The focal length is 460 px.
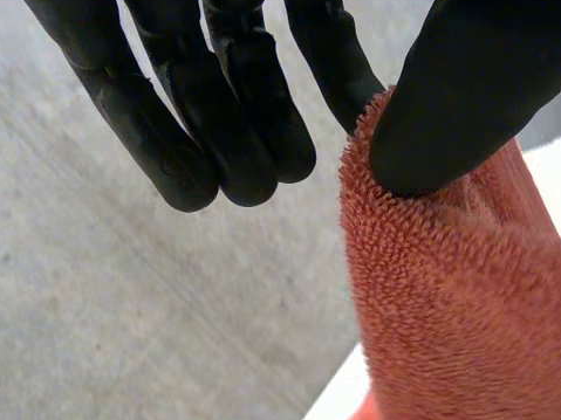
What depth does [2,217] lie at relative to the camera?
0.64 m

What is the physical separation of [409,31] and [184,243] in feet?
2.26

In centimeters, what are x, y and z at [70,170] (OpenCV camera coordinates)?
(-30.5, -5.8, 68.0)

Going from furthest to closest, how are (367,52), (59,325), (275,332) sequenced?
1. (367,52)
2. (275,332)
3. (59,325)

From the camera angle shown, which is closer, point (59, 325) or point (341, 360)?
point (59, 325)

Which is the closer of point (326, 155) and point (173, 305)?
point (173, 305)

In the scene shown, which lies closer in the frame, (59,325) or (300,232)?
(59,325)

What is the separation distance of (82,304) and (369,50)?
72.1 centimetres

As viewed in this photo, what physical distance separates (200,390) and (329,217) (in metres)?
0.36

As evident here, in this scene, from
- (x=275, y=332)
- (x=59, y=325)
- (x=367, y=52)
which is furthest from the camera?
(x=367, y=52)

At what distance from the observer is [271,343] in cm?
74.8

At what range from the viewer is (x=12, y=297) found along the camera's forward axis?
622 millimetres

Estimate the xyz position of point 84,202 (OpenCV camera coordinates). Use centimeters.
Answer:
(-28.4, -1.0, 67.9)

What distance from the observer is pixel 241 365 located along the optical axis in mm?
724

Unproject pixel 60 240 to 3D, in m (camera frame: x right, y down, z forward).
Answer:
(-0.310, 0.043, 0.657)

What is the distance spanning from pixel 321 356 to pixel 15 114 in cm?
60.2

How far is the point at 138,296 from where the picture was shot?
2.242 feet

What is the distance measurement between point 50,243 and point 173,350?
0.761ft

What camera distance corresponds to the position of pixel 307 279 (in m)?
0.80

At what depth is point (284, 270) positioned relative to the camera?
781 millimetres

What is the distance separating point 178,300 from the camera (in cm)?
70.5

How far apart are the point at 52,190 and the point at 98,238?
0.09 m

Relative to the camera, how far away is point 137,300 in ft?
2.24
